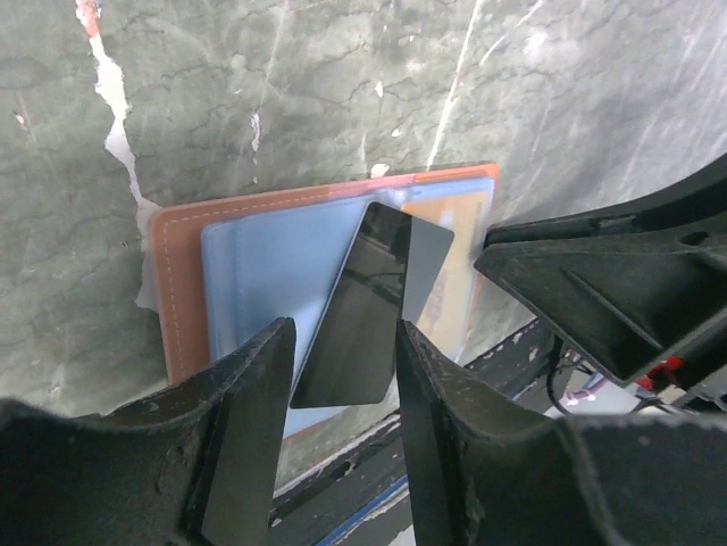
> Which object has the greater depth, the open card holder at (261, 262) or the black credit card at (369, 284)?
the black credit card
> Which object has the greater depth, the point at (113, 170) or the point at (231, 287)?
the point at (231, 287)
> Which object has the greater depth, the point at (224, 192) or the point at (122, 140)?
the point at (224, 192)
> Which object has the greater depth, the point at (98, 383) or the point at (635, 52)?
the point at (635, 52)
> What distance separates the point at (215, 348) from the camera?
5.7 inches
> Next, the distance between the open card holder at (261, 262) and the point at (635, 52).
10.2 inches
